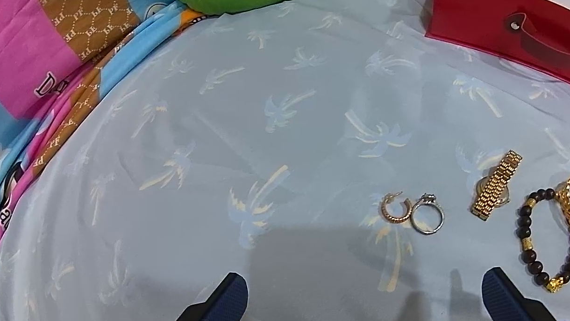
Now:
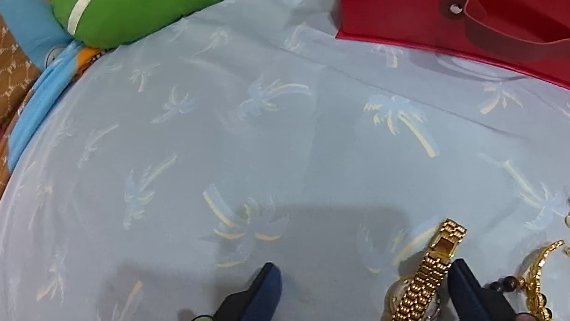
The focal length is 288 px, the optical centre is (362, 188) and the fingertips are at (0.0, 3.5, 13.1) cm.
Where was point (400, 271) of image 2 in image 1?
[483, 174]
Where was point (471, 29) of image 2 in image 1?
[525, 41]
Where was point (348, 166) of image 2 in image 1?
[446, 113]
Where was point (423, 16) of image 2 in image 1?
[491, 28]
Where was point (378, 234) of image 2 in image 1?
[468, 152]
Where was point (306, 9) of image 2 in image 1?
[401, 11]
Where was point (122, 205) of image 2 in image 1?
[263, 118]
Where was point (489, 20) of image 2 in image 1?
[538, 36]
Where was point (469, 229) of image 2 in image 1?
[523, 158]
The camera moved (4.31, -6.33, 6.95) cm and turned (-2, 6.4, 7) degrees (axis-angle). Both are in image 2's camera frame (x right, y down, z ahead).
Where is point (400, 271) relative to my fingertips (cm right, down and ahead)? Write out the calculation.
In image 1: (483, 174)
Lens distortion: small
Corrected for the turn = (483, 174) rotated by (2, -6.4, -7) degrees = (444, 152)
Shift in y = 152 - 271 = -119 px
Pixels from centre = 152 - 188 = -36 px
Depth = (focal length * move down - pixels from centre * move ahead) / shift = (288 * (-6.33) - (-36) * 6.95) / (-119) = (-1823.04 - (-250.2)) / (-119) = -1572.84 / (-119) = 13.2 cm
Right of the camera ≈ 1.8 cm
Down from the camera ≈ 4.0 cm
From the fingertips = (right, down, depth) - fingertips = (1.8, 4.0, 13.2) - (0.0, 3.5, 13.1) = (1.8, 0.5, 0.1) cm
Would the fingertips close on that exact spot? yes
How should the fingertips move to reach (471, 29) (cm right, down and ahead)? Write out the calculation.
In image 1: (525, 41)
Lens distortion: too large to triangulate
Estimated depth ≈ 17.3 cm
Right of the camera ≈ 7.8 cm
Down from the camera ≈ -11.3 cm
From the fingertips = (right, down, depth) - fingertips = (7.8, -11.3, 17.3) - (0.0, 3.5, 13.1) = (7.8, -14.8, 4.2) cm
Would the fingertips close on that exact spot? no
